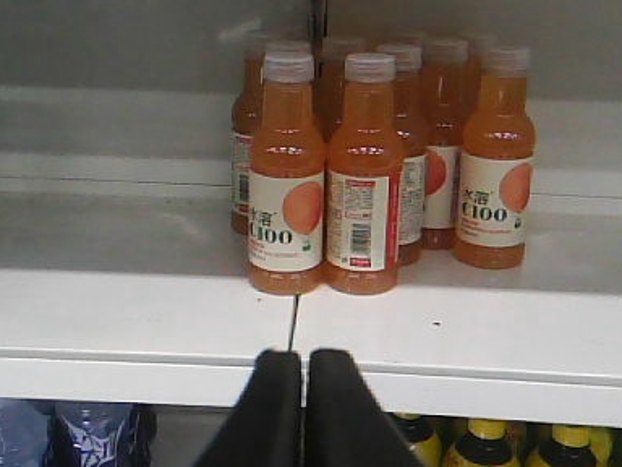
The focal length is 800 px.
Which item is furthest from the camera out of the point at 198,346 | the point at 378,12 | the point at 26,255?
the point at 378,12

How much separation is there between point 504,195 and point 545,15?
228 mm

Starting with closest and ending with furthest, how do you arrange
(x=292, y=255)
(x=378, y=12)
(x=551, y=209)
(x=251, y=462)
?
(x=251, y=462), (x=292, y=255), (x=378, y=12), (x=551, y=209)

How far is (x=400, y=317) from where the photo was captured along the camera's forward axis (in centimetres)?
63.5

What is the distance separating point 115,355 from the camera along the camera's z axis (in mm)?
576

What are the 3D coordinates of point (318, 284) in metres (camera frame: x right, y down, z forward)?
(0.006, 0.044, 0.684)

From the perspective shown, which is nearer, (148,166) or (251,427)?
(251,427)

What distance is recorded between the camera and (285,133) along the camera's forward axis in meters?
0.629

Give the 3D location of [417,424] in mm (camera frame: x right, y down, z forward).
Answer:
(91, 164, 699)

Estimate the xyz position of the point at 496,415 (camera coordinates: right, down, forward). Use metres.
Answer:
(0.129, 0.127, 0.566)

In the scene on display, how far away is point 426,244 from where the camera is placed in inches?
29.85

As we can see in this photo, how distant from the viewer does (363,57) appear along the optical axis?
0.626m

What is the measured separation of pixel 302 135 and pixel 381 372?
7.68 inches

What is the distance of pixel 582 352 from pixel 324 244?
0.220m

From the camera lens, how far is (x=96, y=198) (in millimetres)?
874

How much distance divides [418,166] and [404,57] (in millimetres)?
93

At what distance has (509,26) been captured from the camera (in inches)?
32.16

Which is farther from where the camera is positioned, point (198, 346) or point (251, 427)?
point (198, 346)

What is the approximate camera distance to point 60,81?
85.5 cm

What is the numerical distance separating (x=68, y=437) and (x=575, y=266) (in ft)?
1.617

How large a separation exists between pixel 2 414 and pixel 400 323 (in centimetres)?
34.8

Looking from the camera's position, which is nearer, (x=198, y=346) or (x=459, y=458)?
(x=198, y=346)

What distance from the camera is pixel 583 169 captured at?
0.858 m
